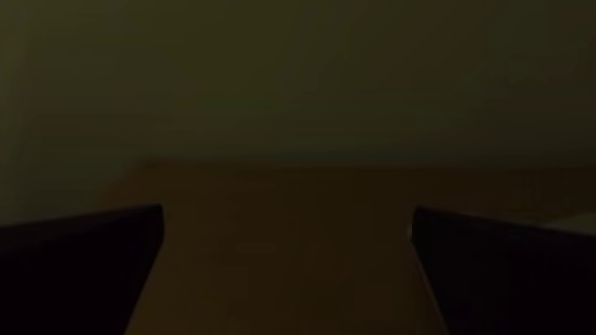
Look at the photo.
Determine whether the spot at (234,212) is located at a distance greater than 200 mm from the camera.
Yes
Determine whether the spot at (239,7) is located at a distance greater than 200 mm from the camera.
Yes
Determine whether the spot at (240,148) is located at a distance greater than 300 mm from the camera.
Yes
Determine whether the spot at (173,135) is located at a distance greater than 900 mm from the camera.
No
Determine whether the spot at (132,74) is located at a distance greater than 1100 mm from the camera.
No
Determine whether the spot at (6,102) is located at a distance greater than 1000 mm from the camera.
No
